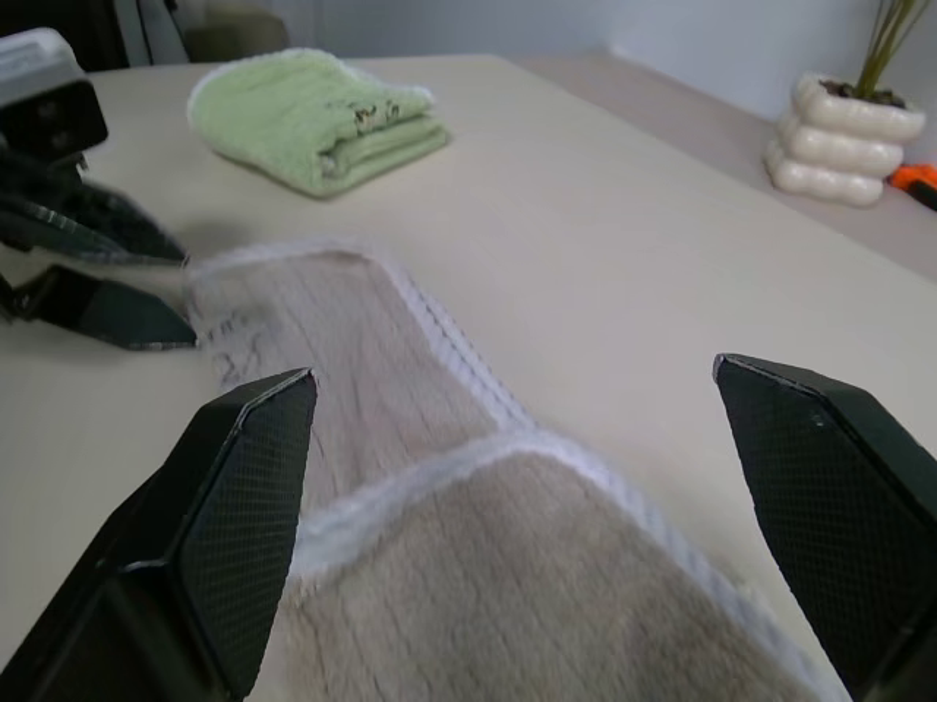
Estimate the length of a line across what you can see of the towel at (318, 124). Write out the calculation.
Real size: about 16.6 cm
Endpoints: (200, 81), (415, 159)
Apparent size = sqrt((415 - 200)^2 + (159 - 81)^2) = 229 px
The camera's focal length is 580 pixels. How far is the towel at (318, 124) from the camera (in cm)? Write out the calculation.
Distance from the camera = focal length * real size / apparent size = 580 * 16.6 / 229 = 42.0 cm
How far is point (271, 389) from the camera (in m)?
0.09
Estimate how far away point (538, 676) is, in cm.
15.9
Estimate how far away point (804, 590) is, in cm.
7.5
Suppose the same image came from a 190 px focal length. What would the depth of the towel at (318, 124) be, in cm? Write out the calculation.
Distance from the camera = focal length * real size / apparent size = 190 * 16.6 / 229 = 13.8 cm
